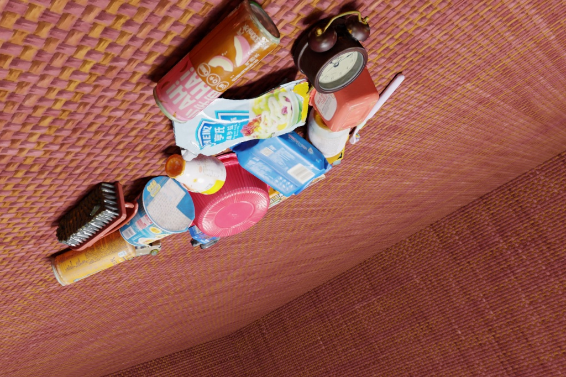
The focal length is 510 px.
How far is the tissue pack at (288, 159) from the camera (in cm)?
82.6
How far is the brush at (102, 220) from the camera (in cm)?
79.6
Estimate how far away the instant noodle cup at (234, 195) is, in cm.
89.8
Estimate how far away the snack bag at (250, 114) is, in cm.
69.8
